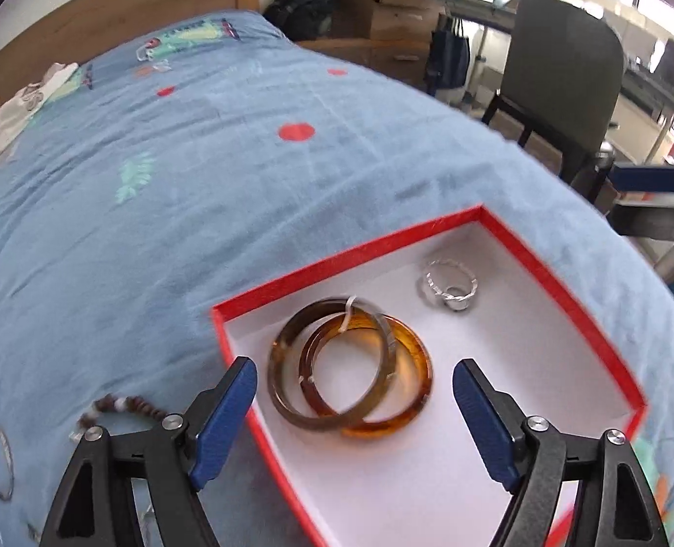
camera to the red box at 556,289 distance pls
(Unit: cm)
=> 16.8 cm
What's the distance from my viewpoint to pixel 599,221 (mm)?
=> 277 mm
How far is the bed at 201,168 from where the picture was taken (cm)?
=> 28.5 cm
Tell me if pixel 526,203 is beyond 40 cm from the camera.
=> No
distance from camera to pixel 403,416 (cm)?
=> 14.6 cm
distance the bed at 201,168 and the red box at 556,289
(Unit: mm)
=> 343 mm
